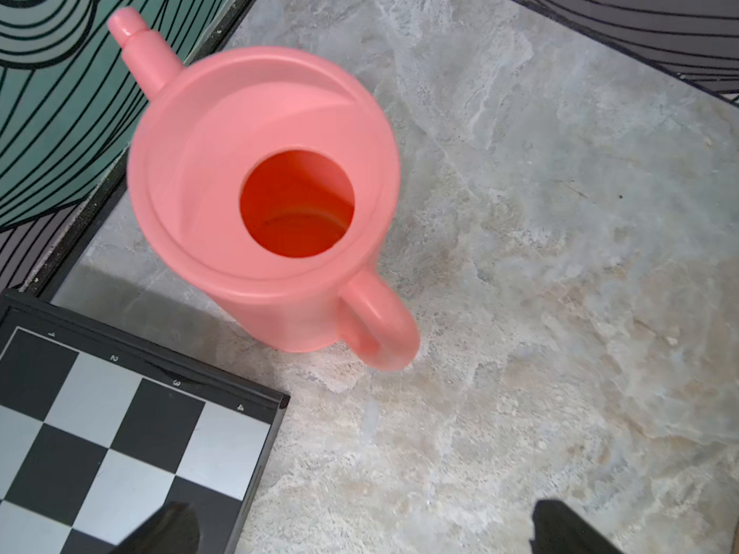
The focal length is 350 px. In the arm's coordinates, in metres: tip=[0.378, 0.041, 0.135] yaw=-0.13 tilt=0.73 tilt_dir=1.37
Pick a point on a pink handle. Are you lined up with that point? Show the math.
Pink handle: pixel (377, 327)
Where the gripper would land if lowered straight down: (349, 462)
Error right in the image: about 0.007 m
Error up in the image: about 0.055 m
Image right, in the arm's axes = (cos(yaw), sin(yaw)) = (cos(-0.13), sin(-0.13)) = (0.992, -0.130)
Image up, in the arm's axes = (-sin(yaw), cos(yaw)) = (0.130, 0.992)
Move = error right * image right + error up * image up = 0.007 * (0.992, -0.130) + 0.055 * (0.130, 0.992) = (0.014, 0.054) m
New position = tip + move = (0.378, 0.041) + (0.014, 0.054) = (0.392, 0.095) m
Length of the move = sqrt(0.014^2 + 0.054^2) = 0.056 m
Lined up (within 0.02 m)? 0.056 >= 0.02, so no
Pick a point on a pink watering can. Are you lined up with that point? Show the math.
Pink watering can: pixel (266, 166)
Where the gripper would land if lowered straight down: (349, 462)
Error right in the image: about -0.035 m
Error up in the image: about 0.107 m
Image right, in the arm's axes = (cos(yaw), sin(yaw)) = (cos(-0.13), sin(-0.13)) = (0.992, -0.130)
Image up, in the arm's axes = (-sin(yaw), cos(yaw)) = (0.130, 0.992)
Move = error right * image right + error up * image up = -0.035 * (0.992, -0.130) + 0.107 * (0.130, 0.992) = (-0.021, 0.111) m
New position = tip + move = (0.378, 0.041) + (-0.021, 0.111) = (0.357, 0.152) m
Length of the move = sqrt((-0.021)^2 + 0.111^2) = 0.113 m
Lined up (within 0.02 m)? 0.113 >= 0.02, so no
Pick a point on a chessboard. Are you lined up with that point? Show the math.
Chessboard: pixel (82, 427)
Where the gripper would land if lowered straight down: (349, 462)
Error right in the image: about -0.135 m
Error up in the image: about 0.020 m
Image right, in the arm's axes = (cos(yaw), sin(yaw)) = (cos(-0.13), sin(-0.13)) = (0.992, -0.130)
Image up, in the arm's axes = (-sin(yaw), cos(yaw)) = (0.130, 0.992)
Move = error right * image right + error up * image up = -0.135 * (0.992, -0.130) + 0.020 * (0.130, 0.992) = (-0.131, 0.037) m
New position = tip + move = (0.378, 0.041) + (-0.131, 0.037) = (0.247, 0.078) m
Length of the move = sqrt((-0.131)^2 + 0.037^2) = 0.136 m
Lined up (within 0.02 m)? 0.136 >= 0.02, so no
